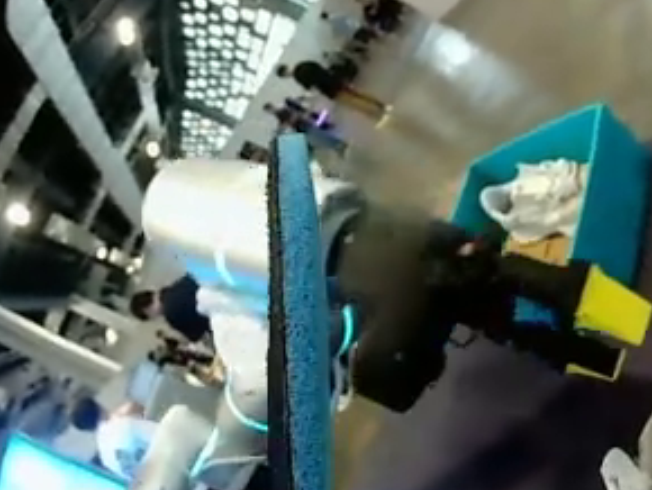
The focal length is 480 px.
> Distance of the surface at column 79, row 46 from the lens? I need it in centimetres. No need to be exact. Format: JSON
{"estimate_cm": 590}
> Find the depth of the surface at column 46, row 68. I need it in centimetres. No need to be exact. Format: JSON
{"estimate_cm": 536}
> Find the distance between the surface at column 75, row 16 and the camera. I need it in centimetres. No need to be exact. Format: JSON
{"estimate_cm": 544}
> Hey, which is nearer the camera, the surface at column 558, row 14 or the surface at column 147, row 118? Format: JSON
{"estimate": "surface at column 558, row 14"}
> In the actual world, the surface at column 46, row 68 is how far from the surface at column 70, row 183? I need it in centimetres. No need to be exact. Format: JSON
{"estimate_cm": 230}
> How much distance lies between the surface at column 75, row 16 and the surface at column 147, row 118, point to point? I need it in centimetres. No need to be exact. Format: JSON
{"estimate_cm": 249}
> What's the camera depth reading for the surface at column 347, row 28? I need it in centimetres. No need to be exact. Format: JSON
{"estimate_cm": 712}
